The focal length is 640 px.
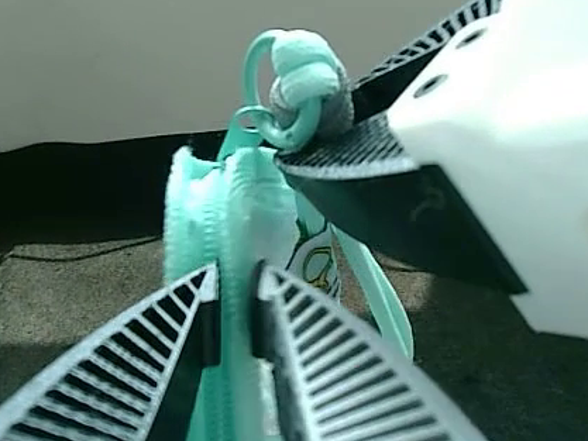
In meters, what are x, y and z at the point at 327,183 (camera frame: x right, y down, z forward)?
(0.007, -0.007, 0.123)

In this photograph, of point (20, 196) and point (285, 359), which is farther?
point (20, 196)

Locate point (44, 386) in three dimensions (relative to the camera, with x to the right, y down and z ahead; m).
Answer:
(-0.035, 0.024, 0.091)

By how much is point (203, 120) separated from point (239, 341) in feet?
1.026

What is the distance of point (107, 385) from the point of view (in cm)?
9.4

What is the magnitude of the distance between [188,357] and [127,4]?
0.310m

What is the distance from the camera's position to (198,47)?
0.395 metres

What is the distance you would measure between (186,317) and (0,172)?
37.5 centimetres

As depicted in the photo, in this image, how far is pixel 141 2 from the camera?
36.9 cm

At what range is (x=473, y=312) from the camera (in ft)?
1.287

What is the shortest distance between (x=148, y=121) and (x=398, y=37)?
0.176 metres

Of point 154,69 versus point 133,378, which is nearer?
point 133,378

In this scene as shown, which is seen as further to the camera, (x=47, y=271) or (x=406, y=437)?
(x=47, y=271)

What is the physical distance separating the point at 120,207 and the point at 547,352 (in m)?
0.301

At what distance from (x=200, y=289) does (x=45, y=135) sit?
33.1 centimetres

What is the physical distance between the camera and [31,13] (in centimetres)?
35.8

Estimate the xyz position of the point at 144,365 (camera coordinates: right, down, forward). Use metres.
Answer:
(-0.023, 0.022, 0.099)

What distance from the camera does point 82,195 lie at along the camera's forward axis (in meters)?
0.460

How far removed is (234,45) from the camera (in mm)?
399

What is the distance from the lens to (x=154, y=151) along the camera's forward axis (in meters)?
0.442

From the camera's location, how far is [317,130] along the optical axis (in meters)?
0.146
